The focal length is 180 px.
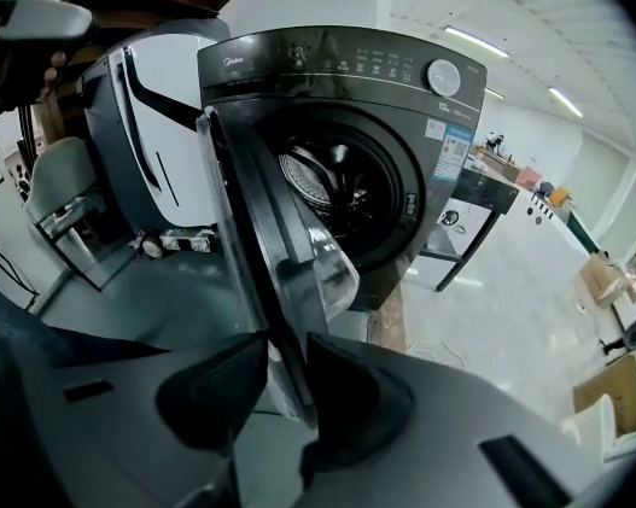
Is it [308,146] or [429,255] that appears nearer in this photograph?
[308,146]

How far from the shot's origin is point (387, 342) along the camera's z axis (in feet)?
2.264

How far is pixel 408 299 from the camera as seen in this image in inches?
46.47

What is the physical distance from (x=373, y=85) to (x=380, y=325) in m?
0.783

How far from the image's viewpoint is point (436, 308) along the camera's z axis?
1148 millimetres

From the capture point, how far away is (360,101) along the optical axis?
0.259 m

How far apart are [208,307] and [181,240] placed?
0.389 m

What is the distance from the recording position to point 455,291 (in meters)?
1.259

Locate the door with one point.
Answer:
(257, 210)

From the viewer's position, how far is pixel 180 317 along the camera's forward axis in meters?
0.649

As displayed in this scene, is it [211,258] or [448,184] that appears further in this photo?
[211,258]

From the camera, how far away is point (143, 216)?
2.044ft

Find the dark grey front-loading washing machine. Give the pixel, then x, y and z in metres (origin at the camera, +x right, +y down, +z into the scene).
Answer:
[391,114], at (0.138, -0.243, 0.266)

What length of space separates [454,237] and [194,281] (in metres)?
2.407

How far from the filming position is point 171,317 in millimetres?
638

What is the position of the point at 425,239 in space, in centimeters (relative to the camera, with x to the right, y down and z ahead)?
(28.4, -3.6, 45.4)

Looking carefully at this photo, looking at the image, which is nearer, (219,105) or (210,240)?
(219,105)

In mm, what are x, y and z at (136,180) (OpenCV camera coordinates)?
(-731, -301, 492)

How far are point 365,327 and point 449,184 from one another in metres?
0.598
